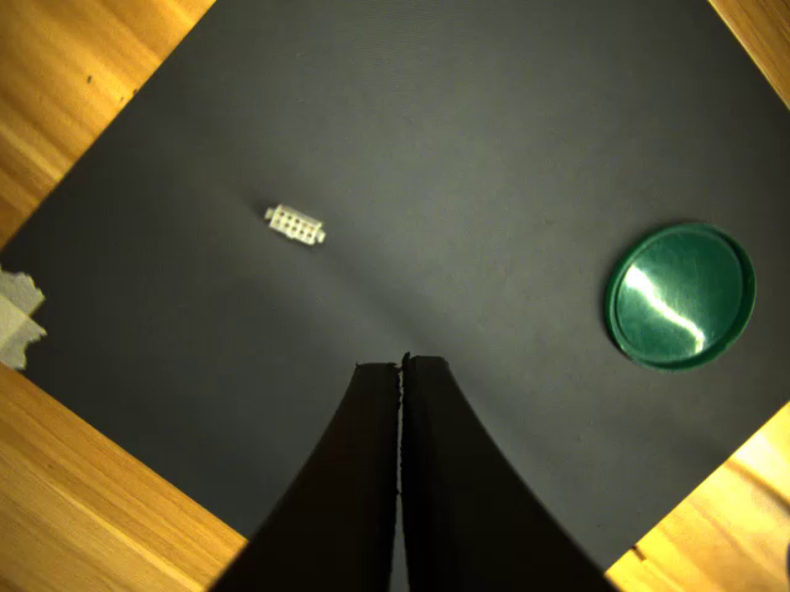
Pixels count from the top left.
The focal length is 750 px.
Input: Would swinging the camera left bring the green lid closer to the middle of the image?
Output: no
Input: To help a person at the camera spot the white terminal, should I tell them it's right or left of the green lid?
Output: left
